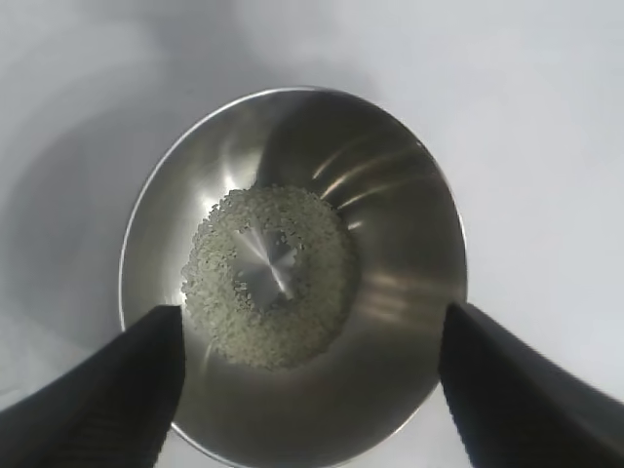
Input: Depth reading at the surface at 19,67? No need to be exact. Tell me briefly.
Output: The depth is 30 cm.
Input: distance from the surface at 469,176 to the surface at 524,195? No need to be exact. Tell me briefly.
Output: 6 cm
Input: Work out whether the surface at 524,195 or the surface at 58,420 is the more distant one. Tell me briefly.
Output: The surface at 524,195 is further.
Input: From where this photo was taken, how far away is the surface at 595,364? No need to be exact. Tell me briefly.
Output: Depth: 46 cm.
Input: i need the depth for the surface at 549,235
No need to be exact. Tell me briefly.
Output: The surface at 549,235 sits about 44 cm away.
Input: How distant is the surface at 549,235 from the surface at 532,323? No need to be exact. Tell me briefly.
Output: The distance is about 8 cm.
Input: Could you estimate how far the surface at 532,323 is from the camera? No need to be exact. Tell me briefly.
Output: Approximately 43 cm.
